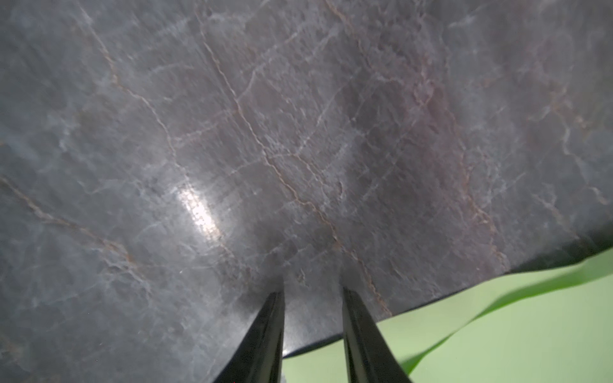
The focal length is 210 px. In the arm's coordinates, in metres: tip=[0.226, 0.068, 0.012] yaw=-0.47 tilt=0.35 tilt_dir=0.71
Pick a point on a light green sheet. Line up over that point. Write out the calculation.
Light green sheet: pixel (420, 329)
Where the gripper would land: (308, 302)
Offset right in the image ≈ 0.055 m
Offset up in the image ≈ -0.017 m
Image right, in the arm's axes = (cos(yaw), sin(yaw)) = (cos(-0.47), sin(-0.47)) = (0.892, -0.453)
Image up, in the arm's axes = (-sin(yaw), cos(yaw)) = (0.453, 0.892)
Move = offset right × image right + offset up × image up = 0.055 × (0.892, -0.453) + (-0.017) × (0.453, 0.892) = (0.041, -0.040) m
New position = tip + move = (0.226, 0.068) + (0.041, -0.040) = (0.267, 0.028) m
Length of the move = √(0.041² + (-0.040)²) = 0.057 m
Already lined up (within 0.02 m)? 0.057 ≥ 0.02, so no
